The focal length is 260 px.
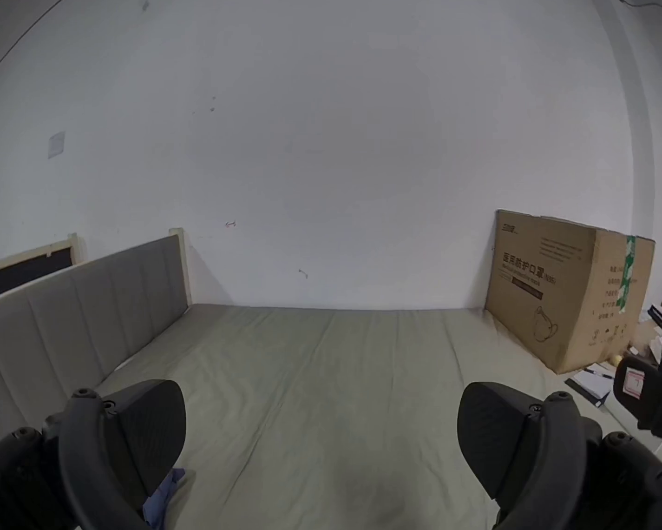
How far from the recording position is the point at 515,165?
1.03 meters

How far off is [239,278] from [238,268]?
4.7 cm

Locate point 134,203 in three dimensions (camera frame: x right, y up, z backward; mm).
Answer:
(-1009, 310, -1085)

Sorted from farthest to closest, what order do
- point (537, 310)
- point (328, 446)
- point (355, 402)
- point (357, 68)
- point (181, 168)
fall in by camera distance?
point (181, 168) → point (357, 68) → point (537, 310) → point (355, 402) → point (328, 446)

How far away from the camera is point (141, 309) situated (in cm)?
79.5

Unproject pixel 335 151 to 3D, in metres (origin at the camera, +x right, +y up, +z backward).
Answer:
(0.021, 0.473, -1.041)

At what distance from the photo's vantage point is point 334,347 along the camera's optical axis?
0.88 m

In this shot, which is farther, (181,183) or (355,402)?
(181,183)

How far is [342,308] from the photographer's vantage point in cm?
121.4

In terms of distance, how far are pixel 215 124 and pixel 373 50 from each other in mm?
780

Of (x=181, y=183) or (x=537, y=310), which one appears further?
(x=181, y=183)

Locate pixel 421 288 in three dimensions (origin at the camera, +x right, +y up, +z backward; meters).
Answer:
(0.425, -0.113, -1.192)

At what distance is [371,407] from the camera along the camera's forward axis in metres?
0.60

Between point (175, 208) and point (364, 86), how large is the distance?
3.368ft

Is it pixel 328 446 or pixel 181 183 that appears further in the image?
pixel 181 183

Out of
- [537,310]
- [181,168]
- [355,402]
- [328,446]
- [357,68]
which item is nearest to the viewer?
[328,446]

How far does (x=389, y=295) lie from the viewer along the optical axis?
47.22 inches

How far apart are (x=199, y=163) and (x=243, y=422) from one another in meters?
1.05

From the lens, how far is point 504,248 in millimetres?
1054

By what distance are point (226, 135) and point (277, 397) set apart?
3.429ft

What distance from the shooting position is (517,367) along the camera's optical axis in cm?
70.4

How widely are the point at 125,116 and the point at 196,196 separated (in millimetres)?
665

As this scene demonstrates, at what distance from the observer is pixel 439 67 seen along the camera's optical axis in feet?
3.02
